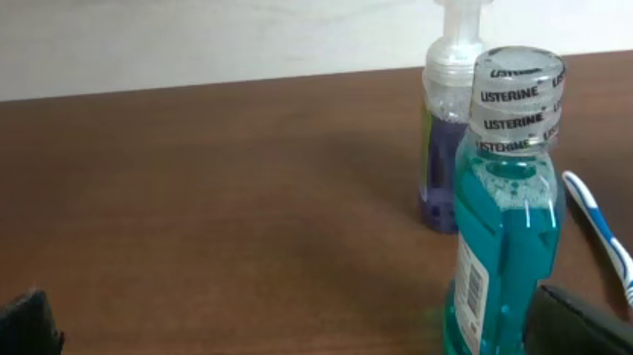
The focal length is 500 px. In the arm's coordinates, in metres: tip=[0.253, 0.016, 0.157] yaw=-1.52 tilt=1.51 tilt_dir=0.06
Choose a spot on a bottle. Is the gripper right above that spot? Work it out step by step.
Bottle: at (509, 190)
Where the gripper would land: below the picture
Gap right in the picture ≈ 0.077 m
Gap up in the picture ≈ 0.085 m
Picture right, in the arm's axes = (cos(yaw), sin(yaw)) = (cos(-1.52), sin(-1.52)) = (0.051, -0.999)
Picture up, in the arm's axes = (-sin(yaw), cos(yaw)) = (0.999, 0.051)
Move = gap right × picture right + gap up × picture up = 0.077 × (0.051, -0.999) + 0.085 × (0.999, 0.051) = (0.089, -0.073) m
New position = tip + move = (0.253, 0.016) + (0.089, -0.073) = (0.342, -0.057) m
Length of the move = √(0.089² + (-0.073)²) = 0.115 m
Lined up (within 0.02 m)? 0.115 ≥ 0.02, so no
